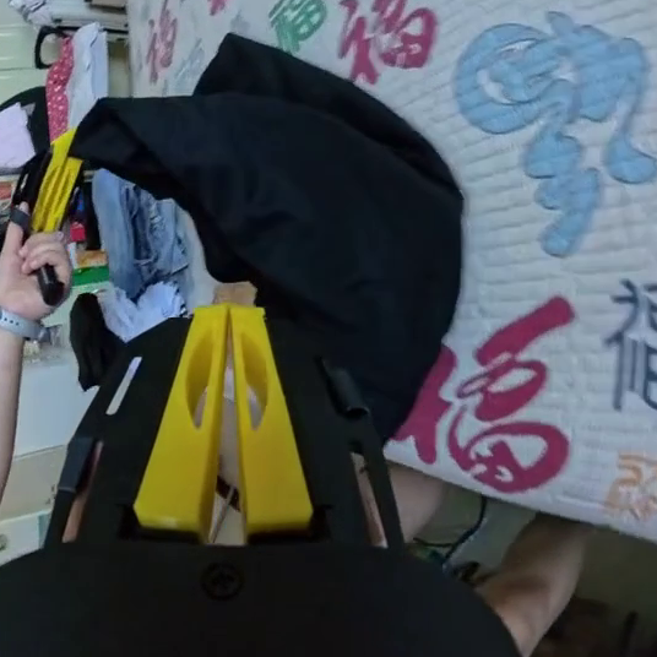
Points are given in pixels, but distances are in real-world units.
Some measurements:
spatial distance the spot at pixel (x=472, y=315) to the spot at pixel (x=50, y=91) - 198.2 cm
the spot at pixel (x=511, y=364) depth estimate - 26.8 cm
depth at the spot at pixel (x=282, y=61) - 32.0 cm
camera range to the spot at pixel (x=52, y=38) - 87.7 cm
point-to-point distance the spot at pixel (x=511, y=364)–the spot at pixel (x=282, y=61) - 38.0 cm
camera proximity the spot at pixel (x=49, y=402) vs the spot at pixel (x=486, y=288) - The spot at pixel (x=486, y=288)
